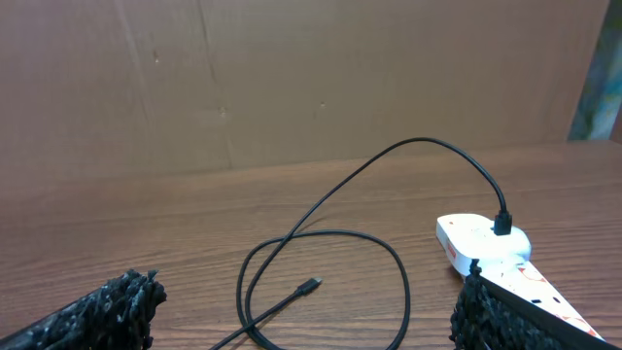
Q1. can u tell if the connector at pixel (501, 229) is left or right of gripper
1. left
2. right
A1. 2.

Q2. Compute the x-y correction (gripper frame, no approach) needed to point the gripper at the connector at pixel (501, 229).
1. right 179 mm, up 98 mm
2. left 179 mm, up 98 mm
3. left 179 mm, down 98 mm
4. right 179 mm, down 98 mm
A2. 4.

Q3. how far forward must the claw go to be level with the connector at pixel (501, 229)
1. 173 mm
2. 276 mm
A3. 1.

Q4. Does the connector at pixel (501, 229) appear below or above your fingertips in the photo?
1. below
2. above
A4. 2.

